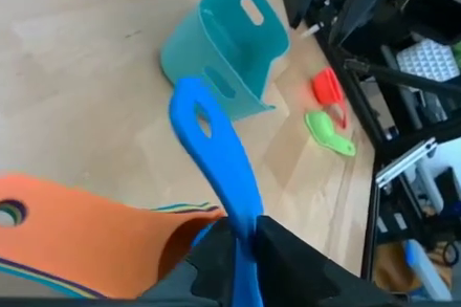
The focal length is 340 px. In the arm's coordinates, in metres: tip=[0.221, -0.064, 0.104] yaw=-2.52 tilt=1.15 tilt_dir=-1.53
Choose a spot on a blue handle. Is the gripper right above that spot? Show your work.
Blue handle: pixel (214, 156)
Going straight down, the gripper lands at: (148, 254)
Gap right in the picture ~ -0.024 m (measured parallel to the ground, though from here the point appears right of the landing spot)
Gap up in the picture ~ 0.013 m
Picture right, in the arm's axes = (cos(yaw), sin(yaw)) = (cos(-2.52), sin(-2.52)) = (-0.813, -0.582)
Picture up, in the arm's axes = (-sin(yaw), cos(yaw)) = (0.582, -0.813)
Move = gap right * picture right + gap up * picture up = -0.024 * (-0.813, -0.582) + 0.013 * (0.582, -0.813) = (0.027, 0.003) m
Target = tip + move = (0.221, -0.064) + (0.027, 0.003) = (0.248, -0.061) m
Length of the move = sqrt(0.027**2 + 0.003**2) = 0.027 m
Lined up (within 0.02 m)? 0.027 >= 0.02, so no
